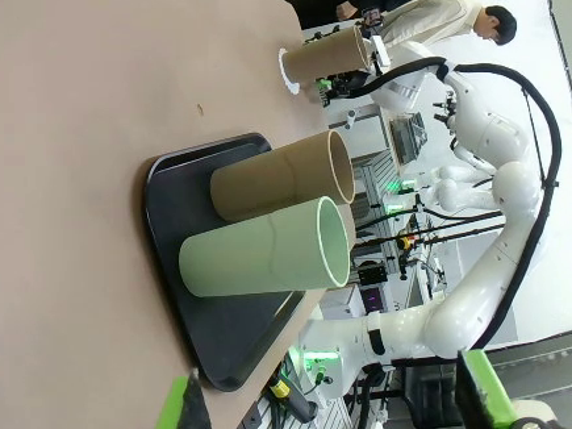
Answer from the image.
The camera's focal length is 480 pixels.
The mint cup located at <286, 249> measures 6.9 centimetres across.
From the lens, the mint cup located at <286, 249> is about 40.7 centimetres away.
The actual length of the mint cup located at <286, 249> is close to 16.6 centimetres.
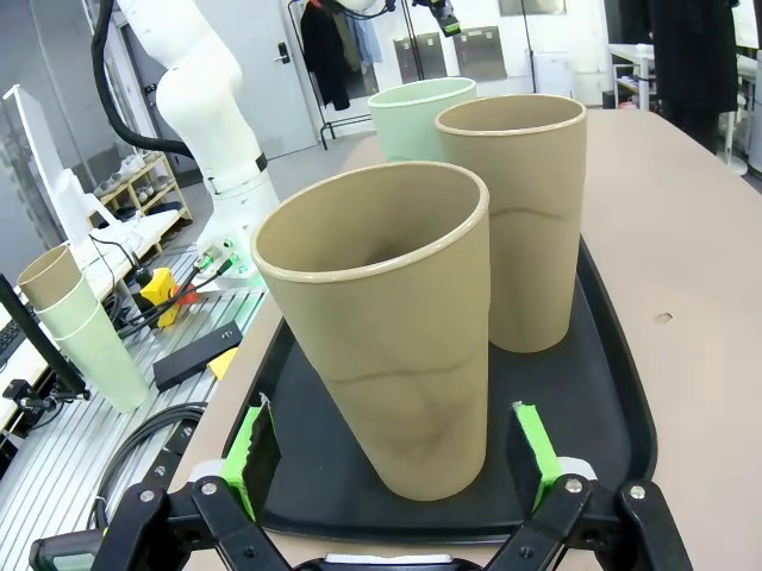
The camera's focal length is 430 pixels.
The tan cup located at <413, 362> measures 7.1 centimetres across.
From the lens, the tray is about 23.1 centimetres away.
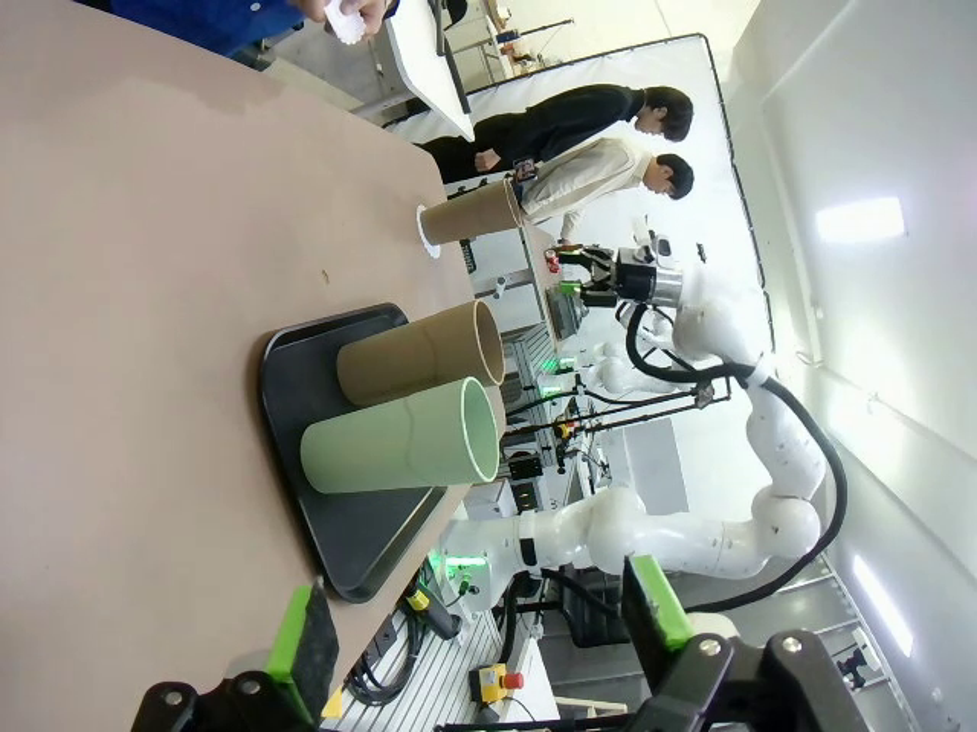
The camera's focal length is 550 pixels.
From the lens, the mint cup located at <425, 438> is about 40.7 centimetres away.
